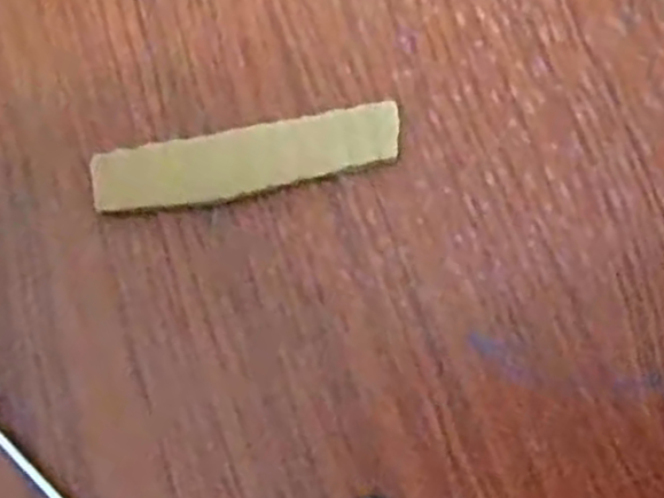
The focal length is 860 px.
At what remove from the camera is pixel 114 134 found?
0.257m

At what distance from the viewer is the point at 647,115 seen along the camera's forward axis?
0.820 feet

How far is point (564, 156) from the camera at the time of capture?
24.9 centimetres

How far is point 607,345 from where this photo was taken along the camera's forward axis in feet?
0.765

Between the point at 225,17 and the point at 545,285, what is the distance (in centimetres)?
12.5

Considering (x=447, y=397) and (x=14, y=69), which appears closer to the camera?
(x=447, y=397)

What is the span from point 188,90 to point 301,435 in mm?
107

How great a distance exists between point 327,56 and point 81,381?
11.6cm

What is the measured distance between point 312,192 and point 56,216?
0.073 metres

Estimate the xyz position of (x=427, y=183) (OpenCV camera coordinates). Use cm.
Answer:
(2.7, -1.9, 24.7)

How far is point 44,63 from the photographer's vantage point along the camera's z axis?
26.3 centimetres

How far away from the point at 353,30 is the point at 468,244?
0.074m

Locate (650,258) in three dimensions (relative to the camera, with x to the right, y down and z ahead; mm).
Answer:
(89, 3, 238)

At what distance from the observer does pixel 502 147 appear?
250 mm

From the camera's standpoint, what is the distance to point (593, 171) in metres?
0.247

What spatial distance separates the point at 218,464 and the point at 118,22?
13.6 cm

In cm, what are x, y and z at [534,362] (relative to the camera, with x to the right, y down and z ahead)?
(5.5, 3.1, 23.3)

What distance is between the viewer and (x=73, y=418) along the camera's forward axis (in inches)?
9.13

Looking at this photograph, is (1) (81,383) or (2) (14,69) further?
(2) (14,69)

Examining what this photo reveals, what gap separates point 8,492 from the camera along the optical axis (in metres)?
0.227
